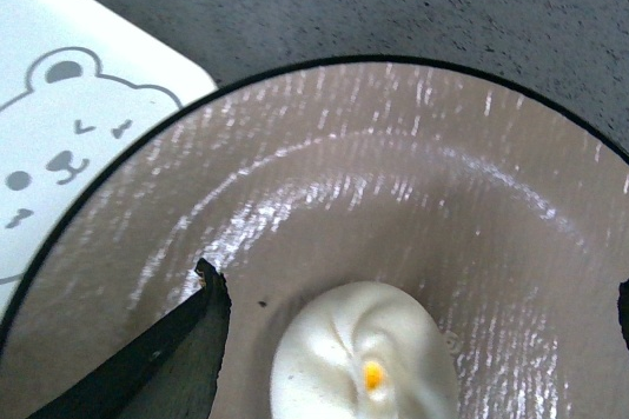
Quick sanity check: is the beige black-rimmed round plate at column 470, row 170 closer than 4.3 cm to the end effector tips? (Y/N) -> N
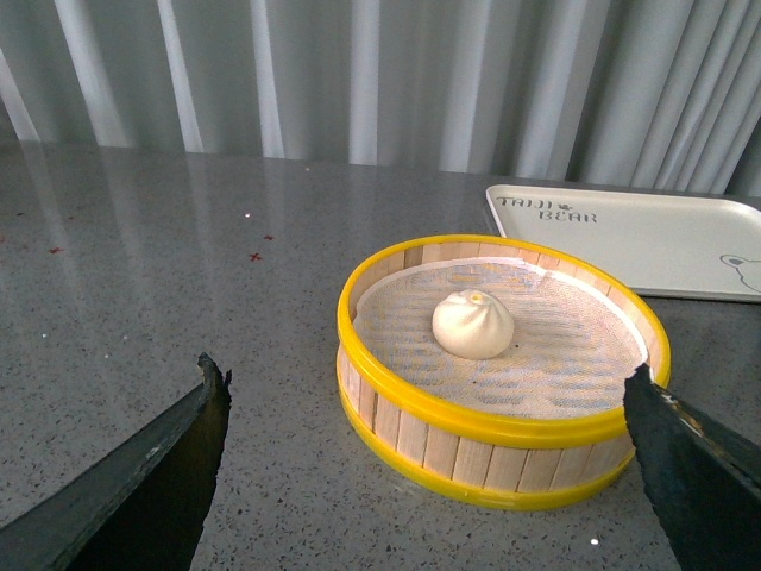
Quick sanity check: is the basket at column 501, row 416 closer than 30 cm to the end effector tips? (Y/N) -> Y
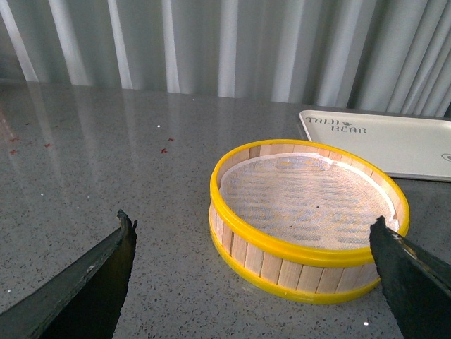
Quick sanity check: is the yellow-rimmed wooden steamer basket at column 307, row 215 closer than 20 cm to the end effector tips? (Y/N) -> N
